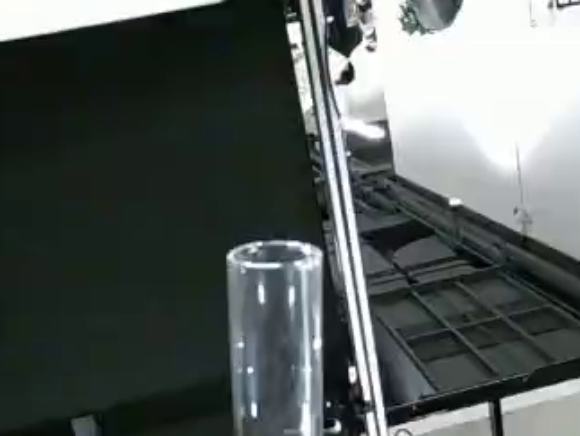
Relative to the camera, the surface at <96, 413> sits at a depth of 1.40 metres.
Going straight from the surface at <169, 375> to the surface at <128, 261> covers 0.25 metres.
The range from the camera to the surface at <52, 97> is 1.27 metres.
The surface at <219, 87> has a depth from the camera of 1.31 metres.
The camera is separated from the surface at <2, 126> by 1.26 metres.
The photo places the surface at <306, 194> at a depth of 1.38 metres.
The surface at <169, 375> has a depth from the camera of 1.41 metres.
